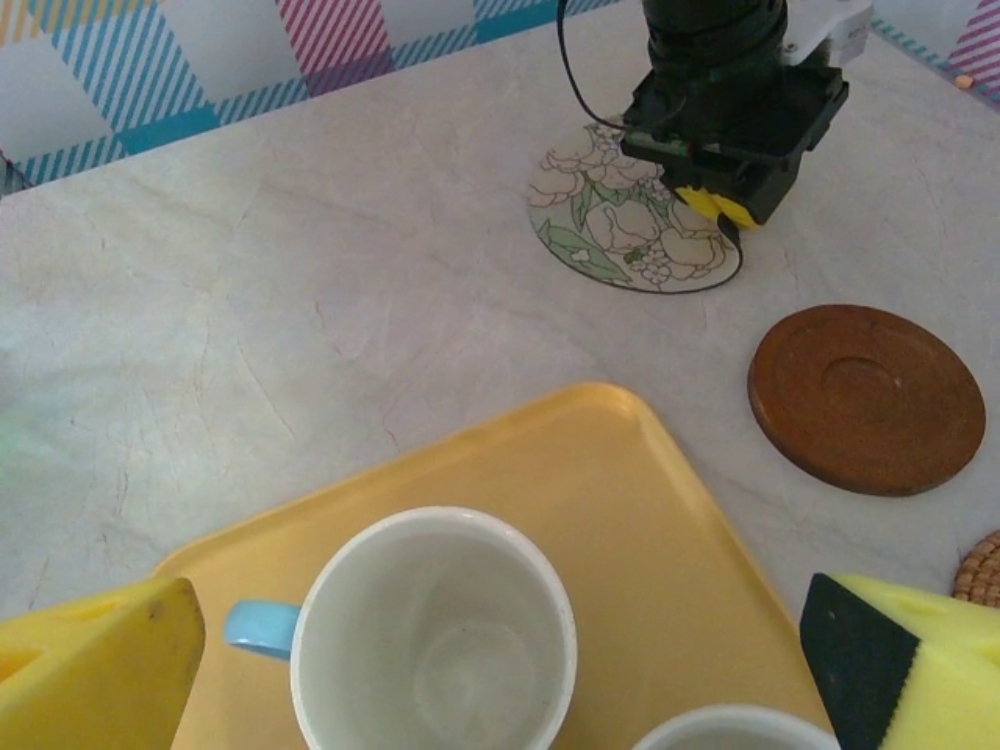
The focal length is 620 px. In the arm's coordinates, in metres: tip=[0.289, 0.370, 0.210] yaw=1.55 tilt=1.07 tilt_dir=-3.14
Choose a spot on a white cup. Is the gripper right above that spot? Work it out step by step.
White cup: at (433, 633)
Spot straight below the gripper: (524, 728)
Gap right in the picture ~ -0.038 m
Gap up in the picture ~ 0.036 m
Picture right, in the arm's axes = (cos(yaw), sin(yaw)) = (cos(1.55), sin(1.55)) = (0.021, 1.000)
Picture up, in the arm's axes = (-sin(yaw), cos(yaw)) = (-1.000, 0.021)
Move = gap right * picture right + gap up * picture up = -0.038 * (0.021, 1.000) + 0.036 * (-1.000, 0.021) = (-0.037, -0.037) m
Goal = tip + move = (0.289, 0.370) + (-0.037, -0.037) = (0.252, 0.333) m
Length of the move = sqrt((-0.037)**2 + (-0.037)**2) = 0.052 m
Lined up (within 0.02 m)? 0.052 >= 0.02, so no
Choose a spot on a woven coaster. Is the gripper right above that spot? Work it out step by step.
Woven coaster: at (982, 571)
Spot straight below the gripper: (524, 728)
Gap right in the picture ~ 0.201 m
Gap up in the picture ~ 0.057 m
Picture right, in the arm's axes = (cos(yaw), sin(yaw)) = (cos(1.55), sin(1.55)) = (0.021, 1.000)
Picture up, in the arm's axes = (-sin(yaw), cos(yaw)) = (-1.000, 0.021)
Move = gap right * picture right + gap up * picture up = 0.201 * (0.021, 1.000) + 0.057 * (-1.000, 0.021) = (-0.053, 0.202) m
Goal = tip + move = (0.289, 0.370) + (-0.053, 0.202) = (0.236, 0.572) m
Length of the move = sqrt((-0.053)**2 + 0.202**2) = 0.209 m
Lined up (within 0.02 m)? 0.209 >= 0.02, so no
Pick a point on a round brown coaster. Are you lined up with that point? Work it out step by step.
Round brown coaster: at (864, 397)
Spot straight below the gripper: (524, 728)
Gap right in the picture ~ 0.179 m
Gap up in the picture ~ 0.146 m
Picture right, in the arm's axes = (cos(yaw), sin(yaw)) = (cos(1.55), sin(1.55)) = (0.021, 1.000)
Picture up, in the arm's axes = (-sin(yaw), cos(yaw)) = (-1.000, 0.021)
Move = gap right * picture right + gap up * picture up = 0.179 * (0.021, 1.000) + 0.146 * (-1.000, 0.021) = (-0.142, 0.182) m
Goal = tip + move = (0.289, 0.370) + (-0.142, 0.182) = (0.147, 0.552) m
Length of the move = sqrt((-0.142)**2 + 0.182**2) = 0.231 m
Lined up (within 0.02 m)? 0.231 >= 0.02, so no
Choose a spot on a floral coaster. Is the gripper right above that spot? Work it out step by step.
Floral coaster: at (602, 219)
Spot straight below the gripper: (524, 728)
Gap right in the picture ~ 0.061 m
Gap up in the picture ~ 0.295 m
Picture right, in the arm's axes = (cos(yaw), sin(yaw)) = (cos(1.55), sin(1.55)) = (0.021, 1.000)
Picture up, in the arm's axes = (-sin(yaw), cos(yaw)) = (-1.000, 0.021)
Move = gap right * picture right + gap up * picture up = 0.061 * (0.021, 1.000) + 0.295 * (-1.000, 0.021) = (-0.294, 0.067) m
Goal = tip + move = (0.289, 0.370) + (-0.294, 0.067) = (-0.005, 0.437) m
Length of the move = sqrt((-0.294)**2 + 0.067**2) = 0.302 m
Lined up (within 0.02 m)? 0.302 >= 0.02, so no
